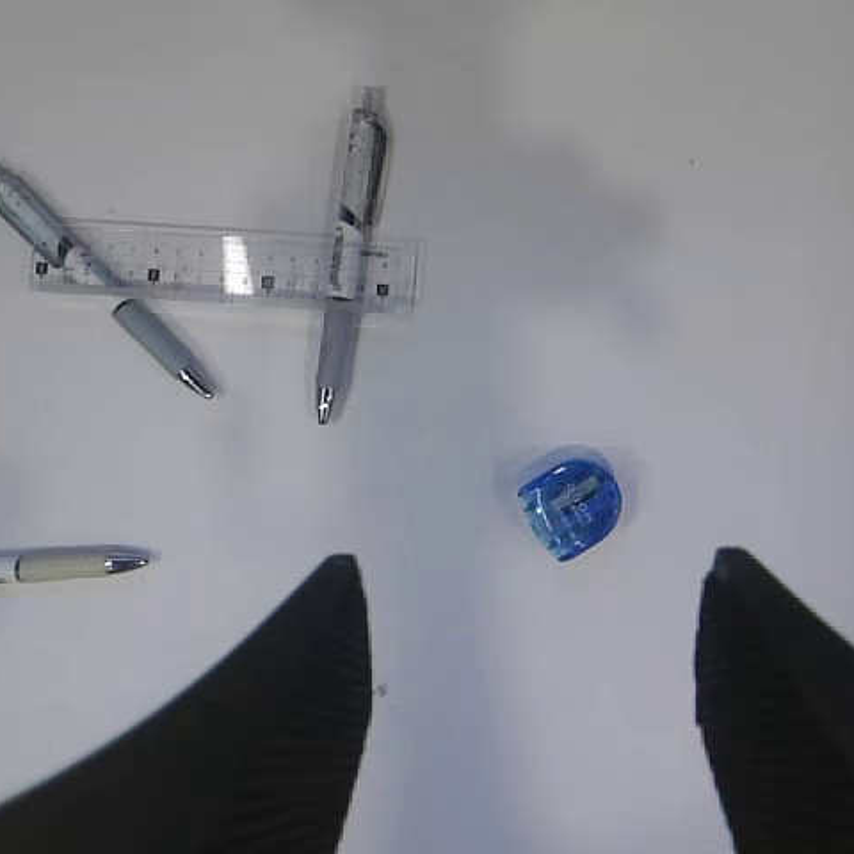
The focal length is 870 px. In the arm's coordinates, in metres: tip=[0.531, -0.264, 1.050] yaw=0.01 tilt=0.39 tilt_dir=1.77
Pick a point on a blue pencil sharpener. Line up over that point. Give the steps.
Blue pencil sharpener: pixel (573, 502)
Spot straight below the gripper: (563, 426)
Gap right in the picture ≈ 0.005 m
Gap up in the picture ≈ -0.030 m
Picture right, in the arm's axes = (cos(yaw), sin(yaw)) = (cos(0.01), sin(0.01)) = (1.000, 0.010)
Picture up, in the arm's axes = (-sin(yaw), cos(yaw)) = (-0.010, 1.000)
Move = gap right · picture right + gap up · picture up = 0.005 · (1.000, 0.010) + (-0.030) · (-0.010, 1.000) = (0.005, -0.030) m
Target = tip + move = (0.531, -0.264) + (0.005, -0.030) = (0.536, -0.294) m
Length of the move = √(0.005² + (-0.030)²) = 0.030 m
Lined up to begin with (within 0.02 m)? 0.030 ≥ 0.02, so no
